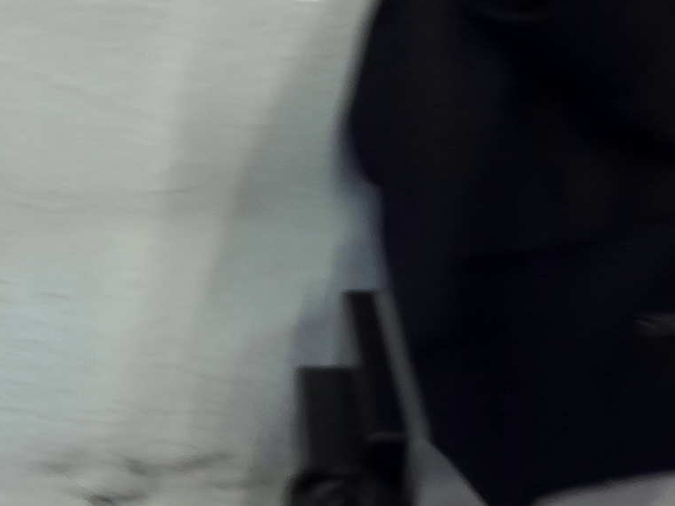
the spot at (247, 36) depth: 0.189 m
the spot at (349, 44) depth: 0.198 m
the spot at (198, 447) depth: 0.243 m
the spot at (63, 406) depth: 0.221 m
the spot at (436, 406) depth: 0.229 m
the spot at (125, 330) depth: 0.215 m
